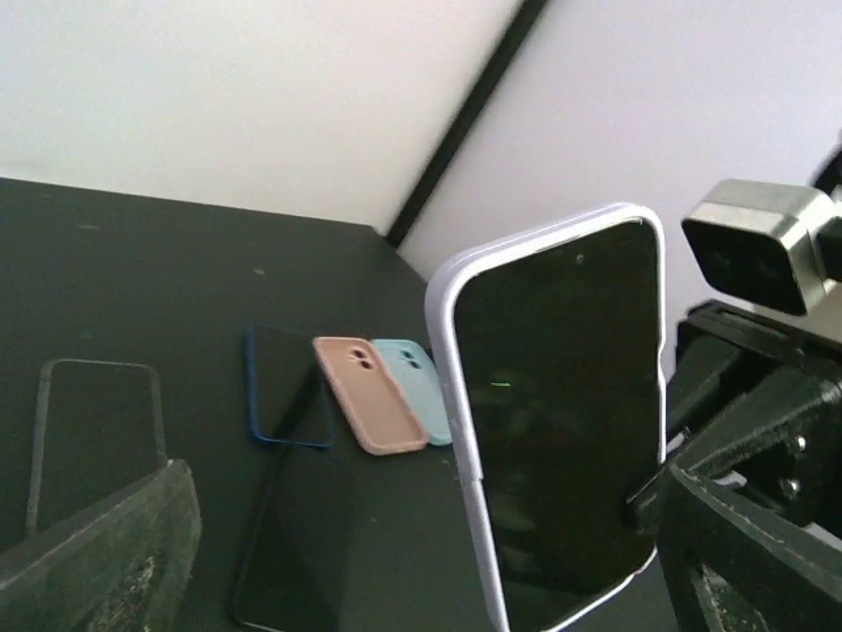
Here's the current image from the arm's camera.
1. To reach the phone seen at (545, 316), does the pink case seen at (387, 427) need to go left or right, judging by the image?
right
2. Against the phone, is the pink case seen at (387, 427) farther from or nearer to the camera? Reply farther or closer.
farther
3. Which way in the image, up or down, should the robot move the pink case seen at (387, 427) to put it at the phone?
up
